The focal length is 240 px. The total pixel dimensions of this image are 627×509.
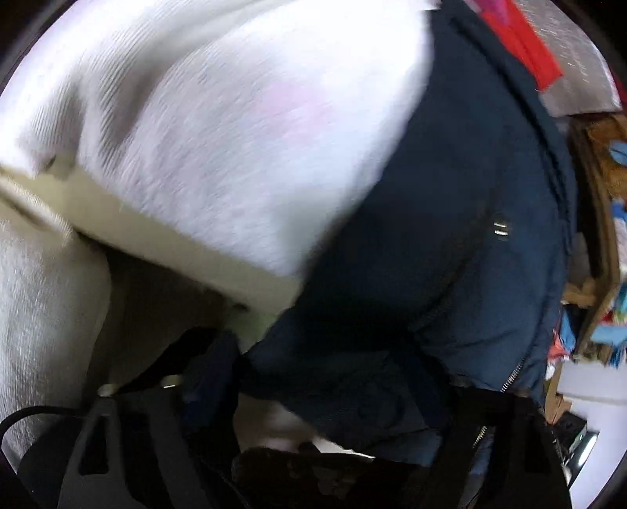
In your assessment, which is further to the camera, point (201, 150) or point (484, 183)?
point (484, 183)

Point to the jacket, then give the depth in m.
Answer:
[431,235], 0.100 m

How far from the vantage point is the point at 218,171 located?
7.3 centimetres

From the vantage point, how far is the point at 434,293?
0.107 metres

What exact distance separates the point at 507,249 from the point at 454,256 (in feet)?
0.132

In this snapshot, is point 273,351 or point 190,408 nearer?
point 190,408

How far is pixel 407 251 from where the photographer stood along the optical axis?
0.332 ft

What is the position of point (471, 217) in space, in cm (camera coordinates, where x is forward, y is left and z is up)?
(10.1, -8.1, 2.6)

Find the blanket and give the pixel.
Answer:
(235, 156)

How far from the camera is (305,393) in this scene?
10.7cm

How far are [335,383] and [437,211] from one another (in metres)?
0.097

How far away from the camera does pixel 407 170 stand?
0.316 feet

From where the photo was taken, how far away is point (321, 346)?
10.7cm

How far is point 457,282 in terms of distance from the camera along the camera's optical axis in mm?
106

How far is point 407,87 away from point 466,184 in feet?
0.188

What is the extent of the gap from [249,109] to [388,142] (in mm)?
59

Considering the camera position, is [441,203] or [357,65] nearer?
[357,65]

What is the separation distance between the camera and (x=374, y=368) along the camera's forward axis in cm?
10.8

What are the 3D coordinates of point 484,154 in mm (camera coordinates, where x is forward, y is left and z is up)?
(98, -98, 65)
